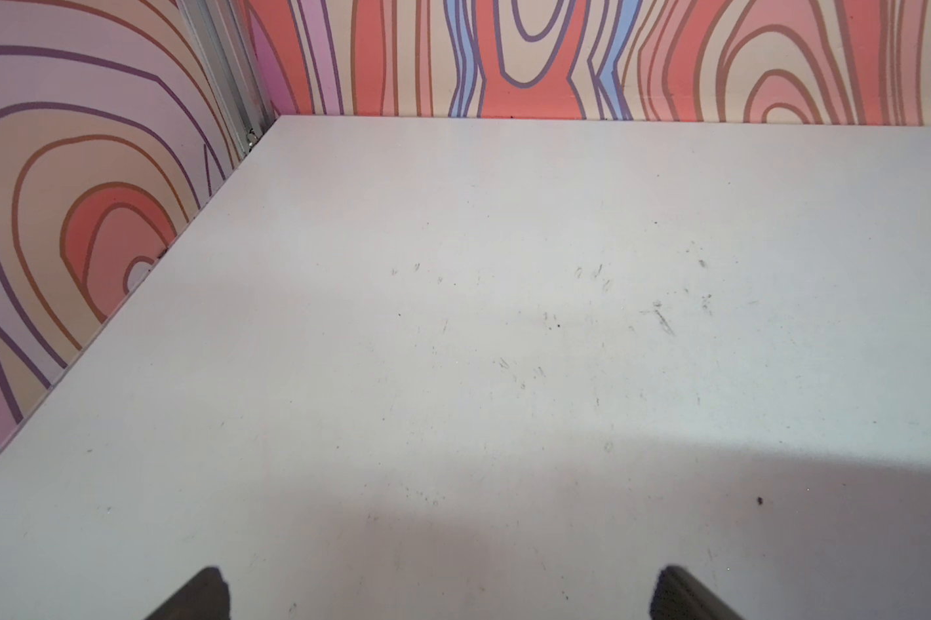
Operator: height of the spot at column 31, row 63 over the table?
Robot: It's 9.2 cm up.
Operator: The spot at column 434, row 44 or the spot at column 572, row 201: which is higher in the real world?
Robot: The spot at column 434, row 44 is higher.
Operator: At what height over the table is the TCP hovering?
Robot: I'd estimate 6.9 cm.
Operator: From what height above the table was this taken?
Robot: The camera is at 17.4 cm.
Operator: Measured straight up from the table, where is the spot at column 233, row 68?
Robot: It's 3.1 cm up.
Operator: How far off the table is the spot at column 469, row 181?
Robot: It's 0.0 cm up.
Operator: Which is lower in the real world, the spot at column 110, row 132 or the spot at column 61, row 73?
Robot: It's the spot at column 110, row 132.
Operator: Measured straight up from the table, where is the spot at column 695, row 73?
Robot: It's 1.8 cm up.
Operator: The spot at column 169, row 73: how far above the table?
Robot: It's 4.9 cm up.
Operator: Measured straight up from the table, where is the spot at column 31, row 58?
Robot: It's 9.4 cm up.
